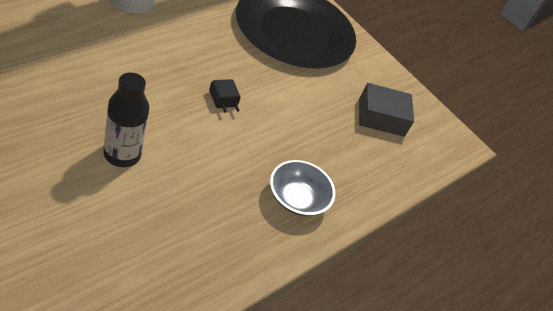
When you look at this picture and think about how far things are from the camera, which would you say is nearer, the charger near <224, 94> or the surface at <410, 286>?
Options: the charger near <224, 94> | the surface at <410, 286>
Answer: the charger near <224, 94>
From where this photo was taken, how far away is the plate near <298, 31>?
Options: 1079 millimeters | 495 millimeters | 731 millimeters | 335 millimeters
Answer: 1079 millimeters
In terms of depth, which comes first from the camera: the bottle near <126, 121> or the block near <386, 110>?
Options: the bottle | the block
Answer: the bottle
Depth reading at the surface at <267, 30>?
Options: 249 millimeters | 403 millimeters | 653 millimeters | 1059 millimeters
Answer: 1059 millimeters
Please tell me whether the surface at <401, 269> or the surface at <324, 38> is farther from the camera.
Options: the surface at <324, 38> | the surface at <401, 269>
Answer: the surface at <401, 269>
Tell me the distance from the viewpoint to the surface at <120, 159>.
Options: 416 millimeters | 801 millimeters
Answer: 801 millimeters
